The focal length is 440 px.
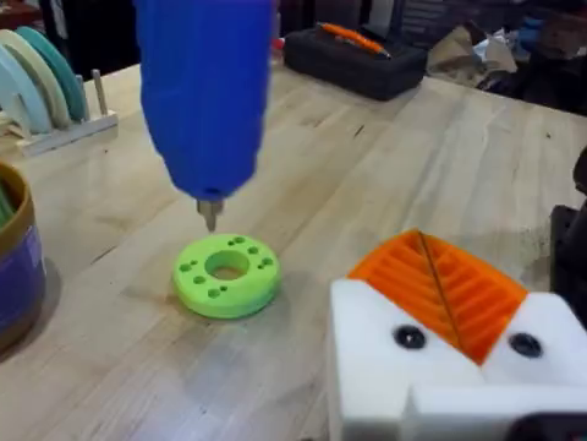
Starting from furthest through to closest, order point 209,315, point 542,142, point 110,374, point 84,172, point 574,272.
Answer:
1. point 542,142
2. point 84,172
3. point 574,272
4. point 209,315
5. point 110,374

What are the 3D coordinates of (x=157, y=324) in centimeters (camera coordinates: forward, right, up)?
(34.9, -10.5, -8.0)

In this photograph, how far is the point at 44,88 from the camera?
503 mm

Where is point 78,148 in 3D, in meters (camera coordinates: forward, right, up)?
(0.551, -0.259, 0.086)

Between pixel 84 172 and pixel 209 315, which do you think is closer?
pixel 209 315

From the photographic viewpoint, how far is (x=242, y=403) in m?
0.302

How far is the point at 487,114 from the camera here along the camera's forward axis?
0.781 m

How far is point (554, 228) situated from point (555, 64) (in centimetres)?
147.9

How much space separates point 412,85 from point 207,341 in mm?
677

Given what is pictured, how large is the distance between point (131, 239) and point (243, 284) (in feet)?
0.434

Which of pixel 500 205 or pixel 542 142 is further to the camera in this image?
pixel 542 142

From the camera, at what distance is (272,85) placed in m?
0.785

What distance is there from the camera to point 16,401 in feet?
0.954

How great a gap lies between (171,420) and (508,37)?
1.811m

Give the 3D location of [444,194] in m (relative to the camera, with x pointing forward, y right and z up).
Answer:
(0.546, 0.188, 0.033)

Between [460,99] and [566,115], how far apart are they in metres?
0.203

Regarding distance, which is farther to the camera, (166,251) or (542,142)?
(542,142)

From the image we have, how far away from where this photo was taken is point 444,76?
150.2 centimetres

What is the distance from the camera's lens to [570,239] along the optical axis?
0.414 m

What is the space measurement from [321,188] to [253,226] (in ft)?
0.367

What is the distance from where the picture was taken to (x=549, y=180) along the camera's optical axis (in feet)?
1.978

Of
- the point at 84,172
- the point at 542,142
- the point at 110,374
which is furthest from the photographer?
the point at 542,142

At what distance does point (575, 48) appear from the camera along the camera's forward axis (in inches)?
63.78
